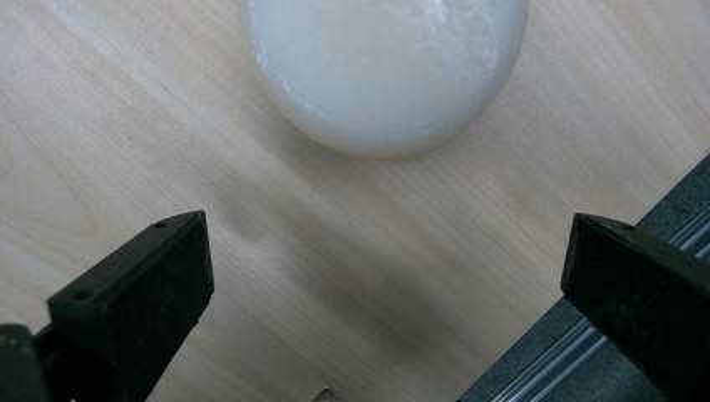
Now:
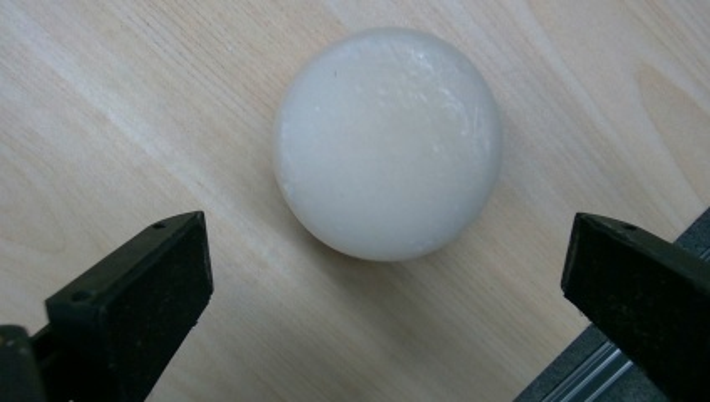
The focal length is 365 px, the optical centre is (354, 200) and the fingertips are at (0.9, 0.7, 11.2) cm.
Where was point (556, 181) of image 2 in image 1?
[583, 76]
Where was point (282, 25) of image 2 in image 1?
out of view
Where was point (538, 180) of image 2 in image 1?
[561, 75]
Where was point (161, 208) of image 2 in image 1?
[122, 119]
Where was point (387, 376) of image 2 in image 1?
[390, 306]
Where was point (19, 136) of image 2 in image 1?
out of view
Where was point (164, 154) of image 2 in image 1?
[121, 53]
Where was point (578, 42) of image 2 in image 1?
out of view
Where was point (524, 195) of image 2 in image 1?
[545, 93]
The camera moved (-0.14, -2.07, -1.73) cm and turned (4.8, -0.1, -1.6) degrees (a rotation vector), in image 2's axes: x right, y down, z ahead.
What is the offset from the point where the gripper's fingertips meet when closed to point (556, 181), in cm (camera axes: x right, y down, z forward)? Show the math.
In image 1: (583, 76)
Lens distortion: small
Without the rotation = (583, 76) rotated by (-4.8, 0.1, 1.6) degrees = (581, 115)
Parallax in y = 115 - 181 = -66 px
Pixels from centre = 115 - 200 = -85 px
Depth = (focal length * move down - pixels from centre * move ahead) / parallax = (365 * (-2.07) - (-85) * (-1.73)) / (-66) = (-755.55 - 147.05) / (-66) = -902.6 / (-66) = 13.7 cm
Right of the camera = (x - centre x) * depth / focal length = (556 - 354) * 13.7 / 365 = 7.6 cm
Down from the camera = (y - centre y) * depth / focal length = (181 - 200) * 13.7 / 365 = -0.7 cm
From the fingertips = (right, down, depth) - fingertips = (7.6, -0.7, 13.7) - (0.9, 0.7, 11.2) = (6.7, -1.4, 2.5) cm
Would the fingertips close on that exact spot? no
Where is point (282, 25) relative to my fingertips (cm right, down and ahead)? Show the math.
In image 1: out of view, so can't triangulate
Depth ~ 12.7 cm
Right of the camera = (x - centre x) * depth / focal length = (282 - 354) * 12.7 / 365 = -2.5 cm
Down from the camera = (y - centre y) * depth / focal length = (25 - 200) * 12.7 / 365 = -6.1 cm
From the fingertips = (right, down, depth) - fingertips = (-2.5, -6.1, 12.7) - (0.9, 0.7, 11.2) = (-3.4, -6.8, 1.5) cm
Would the fingertips close on that exact spot? no
